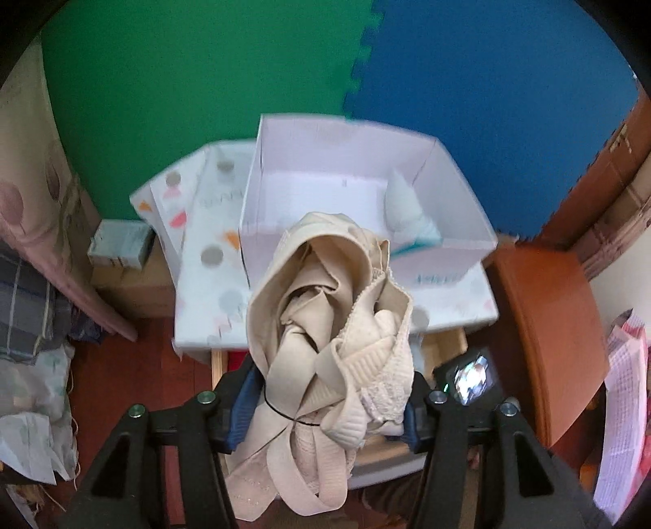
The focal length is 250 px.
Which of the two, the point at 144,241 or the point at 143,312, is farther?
the point at 143,312

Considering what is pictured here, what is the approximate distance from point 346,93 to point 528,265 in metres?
0.53

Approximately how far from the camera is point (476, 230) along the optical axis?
0.28 metres

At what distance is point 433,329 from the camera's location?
31.5 cm

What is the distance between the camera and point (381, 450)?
0.34 metres

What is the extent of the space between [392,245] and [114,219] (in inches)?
28.11

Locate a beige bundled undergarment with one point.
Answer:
[330, 322]

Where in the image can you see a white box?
(261,191)

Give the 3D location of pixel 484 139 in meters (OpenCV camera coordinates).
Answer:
(0.402, -0.347, 0.448)

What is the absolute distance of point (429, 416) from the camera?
0.07 meters

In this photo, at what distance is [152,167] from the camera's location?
42.9cm

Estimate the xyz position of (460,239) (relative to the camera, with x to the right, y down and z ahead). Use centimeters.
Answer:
(19.9, -5.8, 31.5)

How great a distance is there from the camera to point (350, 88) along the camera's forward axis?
362mm

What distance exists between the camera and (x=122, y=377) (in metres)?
0.56

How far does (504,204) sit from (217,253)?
86.6 cm

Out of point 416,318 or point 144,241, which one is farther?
point 144,241

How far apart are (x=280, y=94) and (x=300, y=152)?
146 millimetres

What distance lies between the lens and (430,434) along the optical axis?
0.06m

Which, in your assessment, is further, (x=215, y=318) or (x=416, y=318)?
(x=416, y=318)
